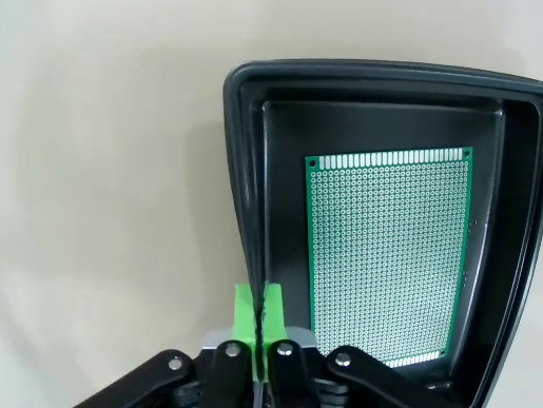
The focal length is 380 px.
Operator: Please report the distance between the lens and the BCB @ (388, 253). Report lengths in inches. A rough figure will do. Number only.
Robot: 7
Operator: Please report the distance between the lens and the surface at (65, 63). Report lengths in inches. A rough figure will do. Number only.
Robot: 6
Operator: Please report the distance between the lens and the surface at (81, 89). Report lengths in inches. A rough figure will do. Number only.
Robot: 6
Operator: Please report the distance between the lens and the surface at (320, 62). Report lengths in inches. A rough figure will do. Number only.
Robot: 5
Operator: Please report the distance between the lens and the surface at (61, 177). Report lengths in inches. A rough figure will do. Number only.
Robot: 6
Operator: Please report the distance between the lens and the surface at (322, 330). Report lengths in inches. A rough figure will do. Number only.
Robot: 7
